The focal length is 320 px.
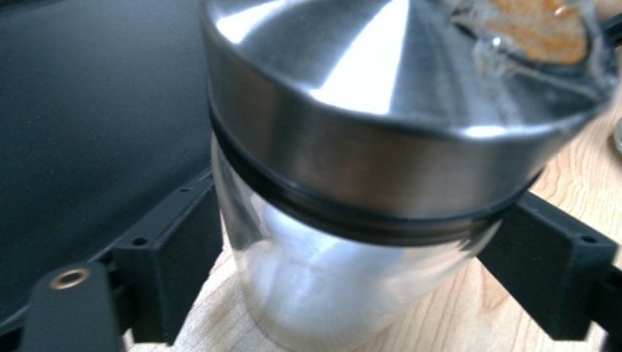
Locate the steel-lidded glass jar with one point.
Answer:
(352,242)

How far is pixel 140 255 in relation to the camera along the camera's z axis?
2.48 inches

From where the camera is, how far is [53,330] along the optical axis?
0.165 ft
